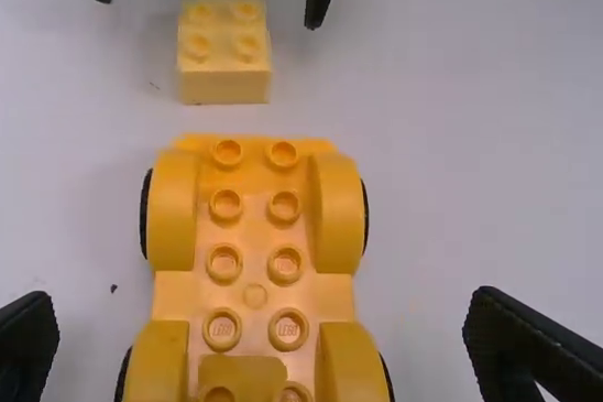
Which way to the pale block from the tool tip, left or right?
left

How much approach distance remains between the fingertips and the pale block in cm? Roughly is fine. Number only.
8

